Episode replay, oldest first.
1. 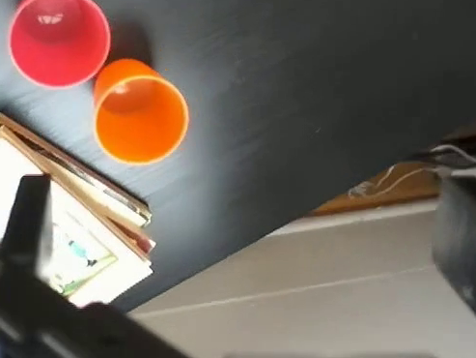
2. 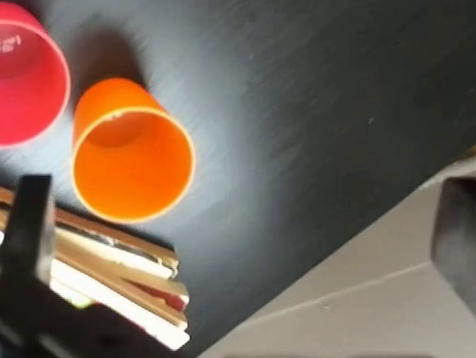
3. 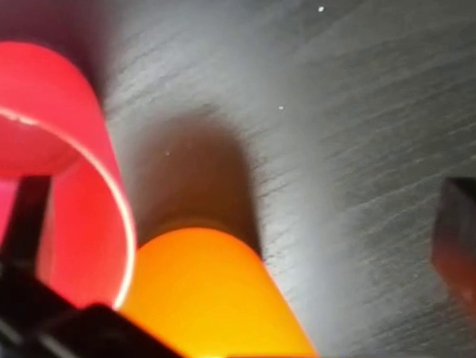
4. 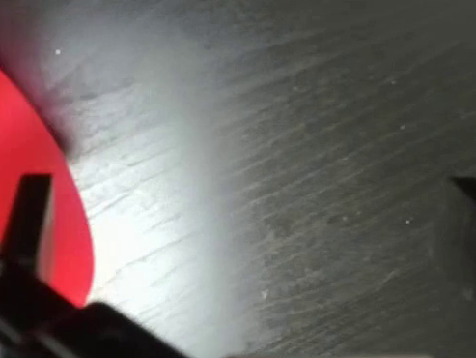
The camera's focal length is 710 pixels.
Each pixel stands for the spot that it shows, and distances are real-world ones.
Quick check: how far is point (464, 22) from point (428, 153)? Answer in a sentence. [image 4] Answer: The direct distance between point (464, 22) and point (428, 153) works out to 4.4 cm.
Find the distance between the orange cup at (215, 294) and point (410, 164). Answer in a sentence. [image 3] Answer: Measured point to point, the orange cup at (215, 294) and point (410, 164) are 9.1 cm apart.
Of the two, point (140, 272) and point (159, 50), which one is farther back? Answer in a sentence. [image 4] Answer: Of the pair point (140, 272) and point (159, 50), the one farther out is point (140, 272).
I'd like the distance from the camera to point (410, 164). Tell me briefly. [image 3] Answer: The z-distance from the camera to point (410, 164) is 27.1 cm.
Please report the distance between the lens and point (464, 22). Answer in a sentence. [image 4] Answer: Judging by eye, point (464, 22) is 22.9 cm from the camera.
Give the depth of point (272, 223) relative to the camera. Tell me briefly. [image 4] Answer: The depth of point (272, 223) is 24.6 cm.
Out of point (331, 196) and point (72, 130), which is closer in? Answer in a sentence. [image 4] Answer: In the depth comparison of point (331, 196) and point (72, 130), the closer one is point (72, 130).
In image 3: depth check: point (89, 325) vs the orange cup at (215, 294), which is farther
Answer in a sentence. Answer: Of point (89, 325) and the orange cup at (215, 294), the one farther from the camera is the orange cup at (215, 294).
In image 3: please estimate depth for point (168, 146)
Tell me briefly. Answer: Point (168, 146) is at a depth of 25.3 cm.
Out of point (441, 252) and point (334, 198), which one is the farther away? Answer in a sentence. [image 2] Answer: Of point (441, 252) and point (334, 198), the more remote from the camera is point (334, 198).
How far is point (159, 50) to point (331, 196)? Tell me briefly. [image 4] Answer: Going straight from point (159, 50) to point (331, 196) covers 7.9 cm.
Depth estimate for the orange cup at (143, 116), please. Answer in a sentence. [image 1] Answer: Looking through the camera, the orange cup at (143, 116) is about 62.8 cm away.
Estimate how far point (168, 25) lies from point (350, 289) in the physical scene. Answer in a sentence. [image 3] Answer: Measured point to point, point (350, 289) and point (168, 25) are 12.8 cm apart.
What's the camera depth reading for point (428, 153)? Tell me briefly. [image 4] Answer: The distance between the lens and point (428, 153) is 24.8 cm.
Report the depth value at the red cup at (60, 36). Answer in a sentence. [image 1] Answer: The distance between the lens and the red cup at (60, 36) is 59.7 cm.
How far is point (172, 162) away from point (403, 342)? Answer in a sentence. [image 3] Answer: A straight line from point (172, 162) to point (403, 342) would be 12.4 cm long.
